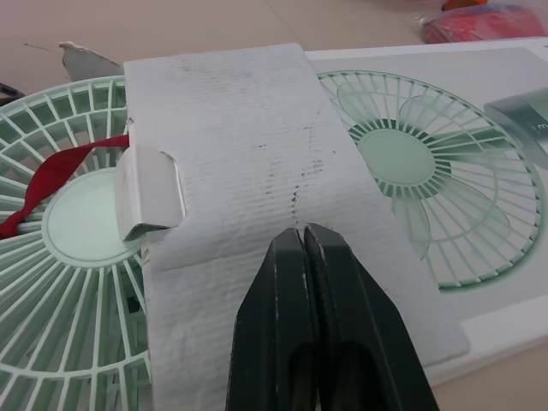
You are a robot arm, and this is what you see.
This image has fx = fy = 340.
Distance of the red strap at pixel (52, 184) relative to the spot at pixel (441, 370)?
Roughly 127 mm.

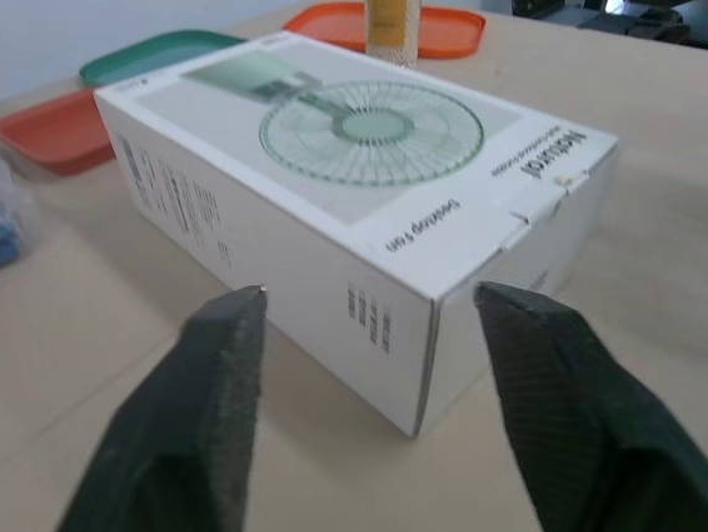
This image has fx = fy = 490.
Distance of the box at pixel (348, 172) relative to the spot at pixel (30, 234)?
Roughly 229 mm.

